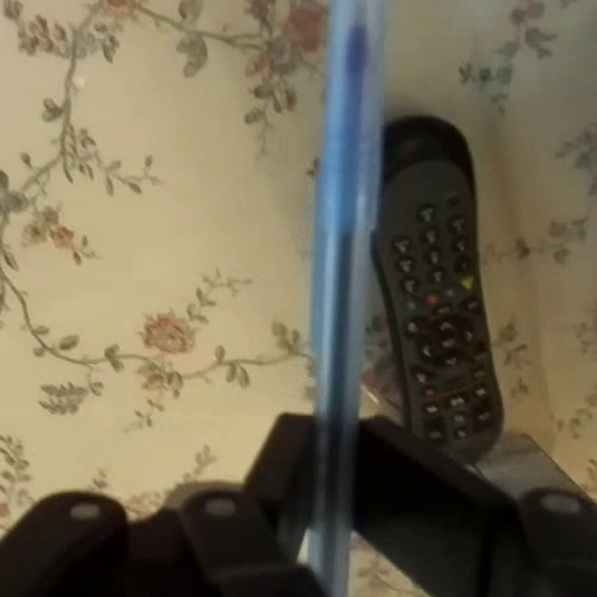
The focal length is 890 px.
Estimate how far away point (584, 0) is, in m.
0.372
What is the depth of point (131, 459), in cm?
45.4
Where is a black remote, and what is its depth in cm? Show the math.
Position in the image: (427, 225)
Opposite edges: (385, 297), (481, 285)
Size in pixels = √((481 - 385)² + (297 - 285)²) = 97 px
Real size ≈ 4.5 cm
Depth = focal length · real size / size in pixels = 890 · 4.5 / 97 = 41.3 cm
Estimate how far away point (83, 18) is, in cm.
34.1
